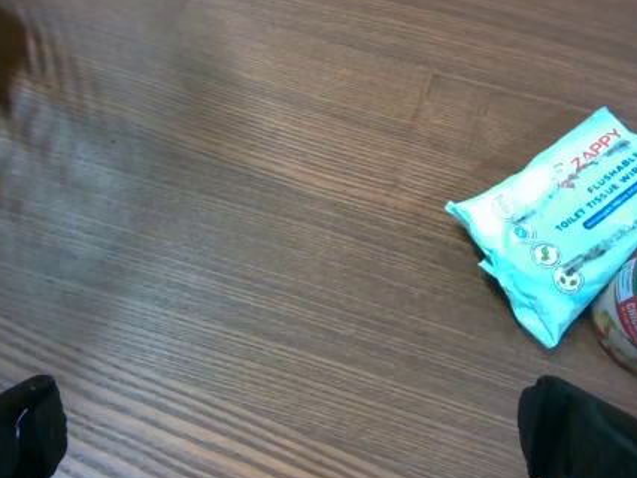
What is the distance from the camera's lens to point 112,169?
10.82 inches

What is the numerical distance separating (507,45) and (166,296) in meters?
0.262

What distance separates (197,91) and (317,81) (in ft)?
0.242

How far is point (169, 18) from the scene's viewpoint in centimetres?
30.7

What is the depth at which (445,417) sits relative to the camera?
0.246 metres

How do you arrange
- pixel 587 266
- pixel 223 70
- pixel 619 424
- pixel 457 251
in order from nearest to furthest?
pixel 619 424 < pixel 587 266 < pixel 457 251 < pixel 223 70

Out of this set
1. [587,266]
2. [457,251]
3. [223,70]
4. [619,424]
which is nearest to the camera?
[619,424]

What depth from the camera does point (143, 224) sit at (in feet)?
0.874

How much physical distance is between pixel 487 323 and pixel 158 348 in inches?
6.79

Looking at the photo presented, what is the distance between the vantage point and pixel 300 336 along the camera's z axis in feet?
0.831

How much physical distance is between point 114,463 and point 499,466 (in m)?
0.187

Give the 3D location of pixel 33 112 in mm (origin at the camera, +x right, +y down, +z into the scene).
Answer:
(-172, -76, 283)

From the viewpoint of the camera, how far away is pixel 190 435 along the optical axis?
23.7 cm

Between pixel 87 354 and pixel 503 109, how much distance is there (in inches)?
10.85

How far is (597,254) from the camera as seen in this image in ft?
0.788

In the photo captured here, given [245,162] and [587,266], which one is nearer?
[587,266]

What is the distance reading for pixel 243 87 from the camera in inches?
11.61

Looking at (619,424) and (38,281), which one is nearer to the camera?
(619,424)

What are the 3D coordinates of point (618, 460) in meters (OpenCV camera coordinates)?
(0.045, 0.033, 0.074)

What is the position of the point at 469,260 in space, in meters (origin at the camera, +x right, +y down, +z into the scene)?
(0.082, 0.012, 0.270)

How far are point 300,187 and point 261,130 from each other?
0.043 meters

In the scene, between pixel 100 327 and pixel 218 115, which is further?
pixel 218 115

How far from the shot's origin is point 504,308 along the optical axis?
26.3cm
